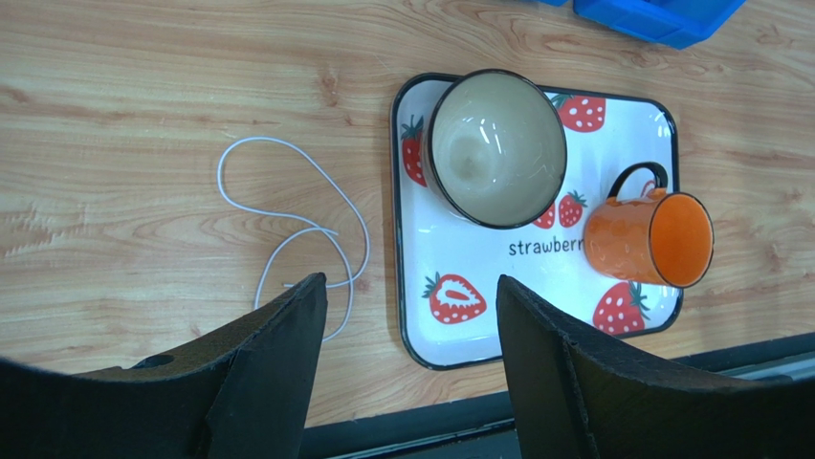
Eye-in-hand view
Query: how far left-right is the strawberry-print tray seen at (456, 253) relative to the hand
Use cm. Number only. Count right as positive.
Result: 4.0
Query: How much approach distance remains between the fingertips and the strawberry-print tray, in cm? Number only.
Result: 15.3
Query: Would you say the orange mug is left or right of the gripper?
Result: right
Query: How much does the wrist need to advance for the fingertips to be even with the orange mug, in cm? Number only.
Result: 15.4
